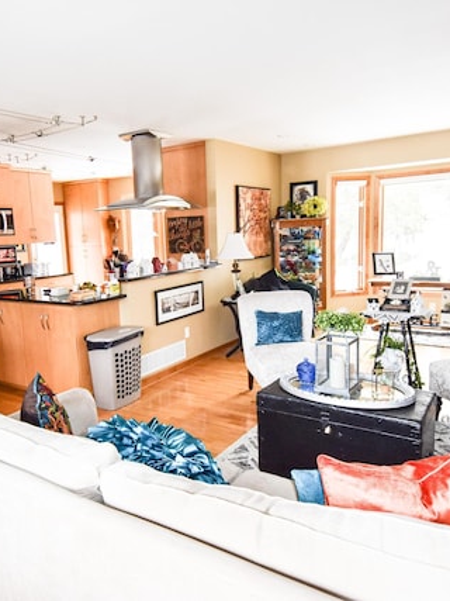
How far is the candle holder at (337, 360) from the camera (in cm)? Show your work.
Edge pixels: (337, 332), (337, 396)
Real size ≈ 36.9 cm
Apparent size = 396 - 332 = 64 px
Focal length ≈ 450 px
Depth = focal length * real size / apparent size = 450 * 36.9 / 64 = 259.5 cm
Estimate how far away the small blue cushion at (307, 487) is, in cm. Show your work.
Edge pixels: (307, 469), (307, 503)
Real size ≈ 9.6 cm
Apparent size = 503 - 469 = 34 px
Depth = focal length * real size / apparent size = 450 * 9.6 / 34 = 127.1 cm
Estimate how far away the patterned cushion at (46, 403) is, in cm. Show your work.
Edge pixels: (40, 374), (40, 428)
Real size ≈ 22.1 cm
Apparent size = 428 - 374 = 54 px
Depth = focal length * real size / apparent size = 450 * 22.1 / 54 = 184.2 cm
